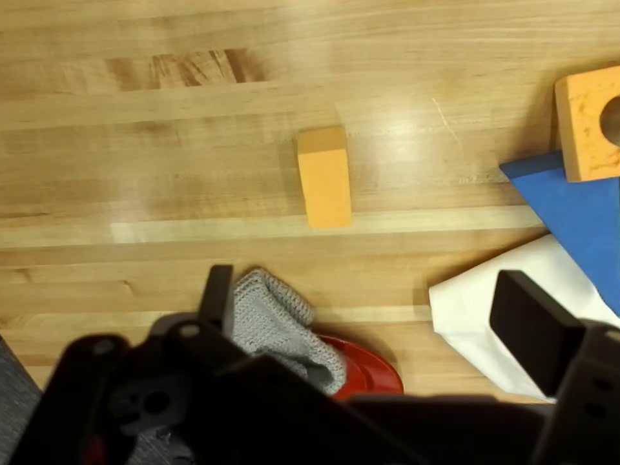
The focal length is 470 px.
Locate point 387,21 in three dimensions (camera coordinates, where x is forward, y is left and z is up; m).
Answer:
(0.334, -0.053, 0.147)

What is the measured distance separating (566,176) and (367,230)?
16.7cm

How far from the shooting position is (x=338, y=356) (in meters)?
0.484

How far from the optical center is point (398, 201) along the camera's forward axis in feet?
1.419

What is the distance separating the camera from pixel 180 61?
347 millimetres

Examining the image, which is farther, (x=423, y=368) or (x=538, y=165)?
(x=423, y=368)

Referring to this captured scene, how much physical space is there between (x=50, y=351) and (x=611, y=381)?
0.620 meters

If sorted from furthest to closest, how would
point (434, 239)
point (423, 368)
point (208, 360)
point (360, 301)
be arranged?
point (423, 368) > point (360, 301) > point (434, 239) > point (208, 360)

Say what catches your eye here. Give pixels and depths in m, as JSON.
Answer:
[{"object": "yellow block", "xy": [329, 184], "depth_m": 0.370}]

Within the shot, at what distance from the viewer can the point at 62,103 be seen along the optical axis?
1.202ft

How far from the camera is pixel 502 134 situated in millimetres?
391

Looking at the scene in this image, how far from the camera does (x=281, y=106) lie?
1.217 ft

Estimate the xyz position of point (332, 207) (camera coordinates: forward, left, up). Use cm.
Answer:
(38.4, -1.8, 2.0)

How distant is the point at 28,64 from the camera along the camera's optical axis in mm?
347

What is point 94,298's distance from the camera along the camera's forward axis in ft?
1.666

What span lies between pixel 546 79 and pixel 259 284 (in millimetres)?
294

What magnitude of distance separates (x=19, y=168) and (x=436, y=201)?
373 mm

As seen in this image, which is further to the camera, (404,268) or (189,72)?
(404,268)
